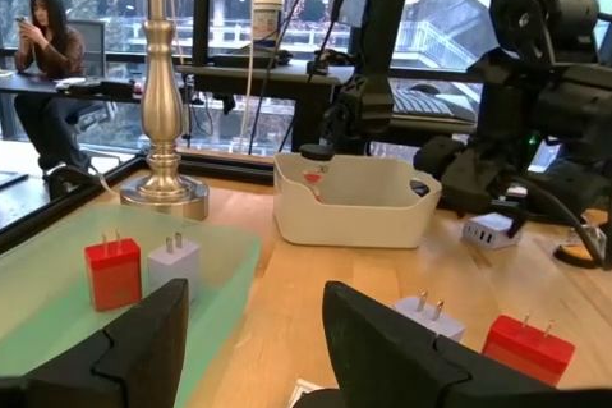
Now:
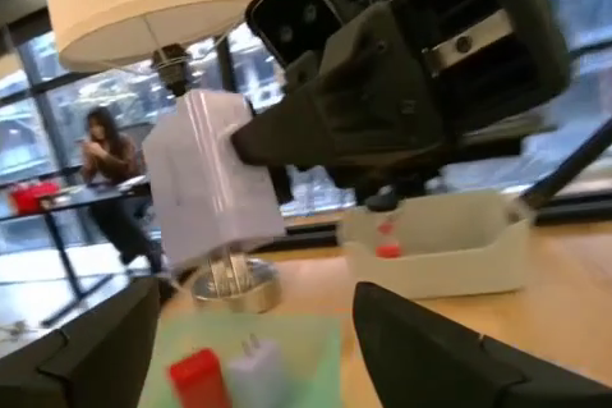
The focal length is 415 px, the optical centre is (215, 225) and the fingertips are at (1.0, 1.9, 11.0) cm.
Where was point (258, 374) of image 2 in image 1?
[176, 269]
